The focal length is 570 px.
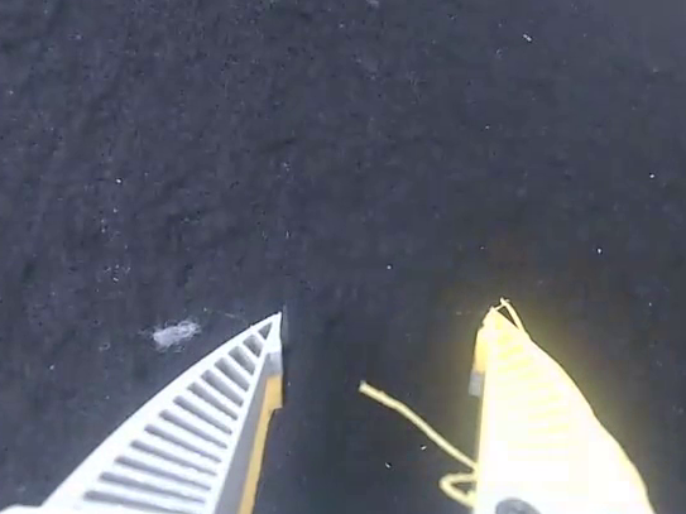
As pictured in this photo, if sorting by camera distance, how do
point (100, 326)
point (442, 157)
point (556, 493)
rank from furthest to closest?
point (442, 157)
point (100, 326)
point (556, 493)

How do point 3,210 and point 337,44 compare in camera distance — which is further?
point 337,44

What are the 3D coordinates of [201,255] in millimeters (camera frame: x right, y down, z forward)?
(-43, 0, 175)

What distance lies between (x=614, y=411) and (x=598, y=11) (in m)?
0.174

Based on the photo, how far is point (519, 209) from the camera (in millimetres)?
209

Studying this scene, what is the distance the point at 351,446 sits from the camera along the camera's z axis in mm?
167

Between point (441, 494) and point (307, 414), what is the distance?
0.046m

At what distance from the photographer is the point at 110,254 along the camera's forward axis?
0.555 ft

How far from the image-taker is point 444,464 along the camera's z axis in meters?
0.171

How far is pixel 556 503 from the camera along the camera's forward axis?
7.7cm

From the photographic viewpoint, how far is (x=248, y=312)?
17.3cm

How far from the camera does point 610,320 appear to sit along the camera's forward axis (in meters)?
0.202

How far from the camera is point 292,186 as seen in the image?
190 millimetres

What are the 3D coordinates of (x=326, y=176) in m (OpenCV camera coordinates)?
(-0.006, -0.027, 0.194)

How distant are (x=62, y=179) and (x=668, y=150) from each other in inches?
8.97

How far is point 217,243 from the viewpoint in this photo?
7.00 inches

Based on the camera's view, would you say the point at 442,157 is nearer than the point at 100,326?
No

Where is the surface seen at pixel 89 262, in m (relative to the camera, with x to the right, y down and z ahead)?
(-0.073, 0.001, 0.167)

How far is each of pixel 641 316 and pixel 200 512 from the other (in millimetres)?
178

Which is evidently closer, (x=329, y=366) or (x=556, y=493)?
(x=556, y=493)

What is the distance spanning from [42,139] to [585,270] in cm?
18.5

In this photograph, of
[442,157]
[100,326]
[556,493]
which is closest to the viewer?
[556,493]

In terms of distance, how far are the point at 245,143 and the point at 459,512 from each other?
13.2 centimetres
